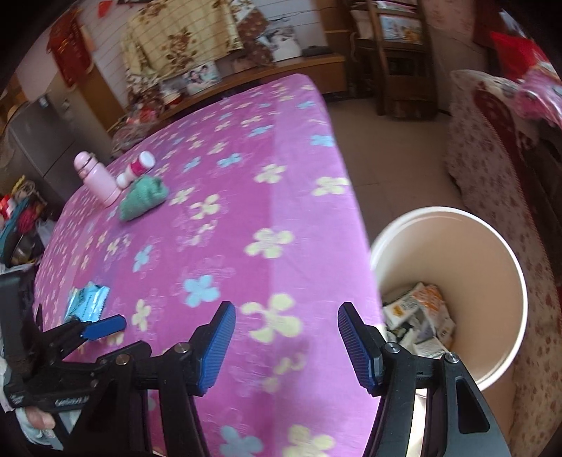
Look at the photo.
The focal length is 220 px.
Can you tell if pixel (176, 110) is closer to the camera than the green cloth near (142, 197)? nope
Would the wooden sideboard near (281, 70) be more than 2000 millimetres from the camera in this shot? nope
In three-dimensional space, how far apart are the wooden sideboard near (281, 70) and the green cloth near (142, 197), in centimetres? I get 126.2 centimetres.
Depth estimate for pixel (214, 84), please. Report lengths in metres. Close to 1.153 metres.
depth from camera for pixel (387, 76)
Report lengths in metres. Roughly 0.806 metres from the viewpoint.
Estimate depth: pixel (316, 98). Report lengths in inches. About 16.0 inches.
